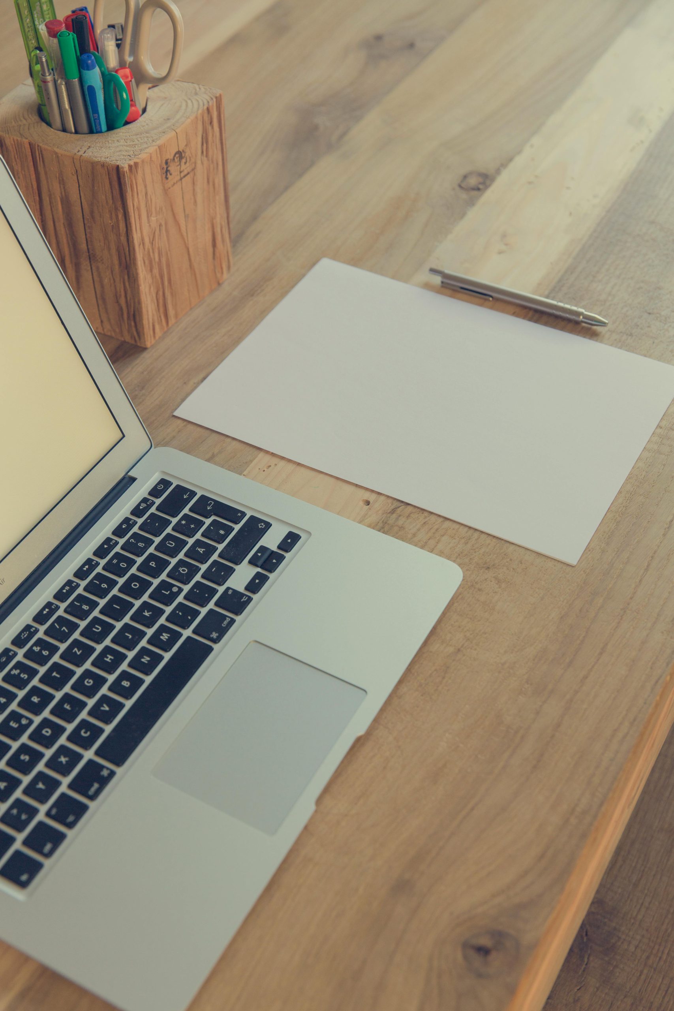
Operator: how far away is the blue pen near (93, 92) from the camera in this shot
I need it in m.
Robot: 0.921
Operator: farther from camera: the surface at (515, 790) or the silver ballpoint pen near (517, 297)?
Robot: silver ballpoint pen near (517, 297)
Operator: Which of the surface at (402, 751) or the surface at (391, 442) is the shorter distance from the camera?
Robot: surface at (402, 751)
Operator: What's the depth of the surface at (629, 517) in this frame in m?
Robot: 0.898
